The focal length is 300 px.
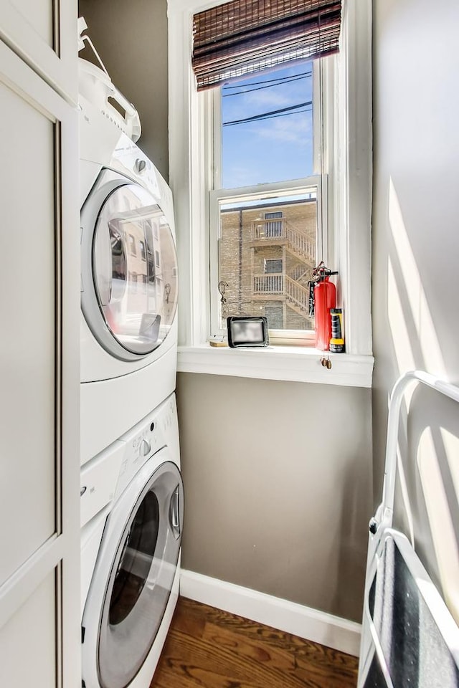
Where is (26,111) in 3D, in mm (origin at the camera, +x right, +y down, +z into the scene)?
(-280, -321, 417)

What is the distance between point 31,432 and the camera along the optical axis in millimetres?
441

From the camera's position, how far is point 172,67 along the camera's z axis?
1285mm

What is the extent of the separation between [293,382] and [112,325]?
2.38ft

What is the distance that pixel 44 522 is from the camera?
0.47 m

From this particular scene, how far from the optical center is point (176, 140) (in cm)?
130

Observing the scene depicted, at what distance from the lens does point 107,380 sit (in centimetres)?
76

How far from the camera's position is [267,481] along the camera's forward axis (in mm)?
1242

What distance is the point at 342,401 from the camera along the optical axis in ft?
3.74

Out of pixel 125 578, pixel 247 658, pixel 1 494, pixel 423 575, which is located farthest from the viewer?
pixel 247 658

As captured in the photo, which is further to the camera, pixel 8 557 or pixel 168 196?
pixel 168 196

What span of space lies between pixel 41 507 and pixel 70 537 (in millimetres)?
103

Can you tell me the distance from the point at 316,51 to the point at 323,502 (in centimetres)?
176

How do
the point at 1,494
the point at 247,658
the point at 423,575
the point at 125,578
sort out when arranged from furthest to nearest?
the point at 247,658 → the point at 125,578 → the point at 423,575 → the point at 1,494

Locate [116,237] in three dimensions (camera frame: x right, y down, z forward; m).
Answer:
(-0.29, -0.27, 0.77)

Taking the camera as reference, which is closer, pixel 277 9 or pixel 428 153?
pixel 428 153

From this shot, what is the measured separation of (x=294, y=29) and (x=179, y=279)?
3.51 ft

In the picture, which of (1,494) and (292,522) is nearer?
(1,494)

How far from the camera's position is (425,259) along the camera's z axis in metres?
0.71

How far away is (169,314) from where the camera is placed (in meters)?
1.12

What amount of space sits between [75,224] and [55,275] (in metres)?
0.11

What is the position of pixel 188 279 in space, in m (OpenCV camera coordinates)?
(-0.18, -0.28, 1.31)

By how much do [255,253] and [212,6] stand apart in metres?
1.00
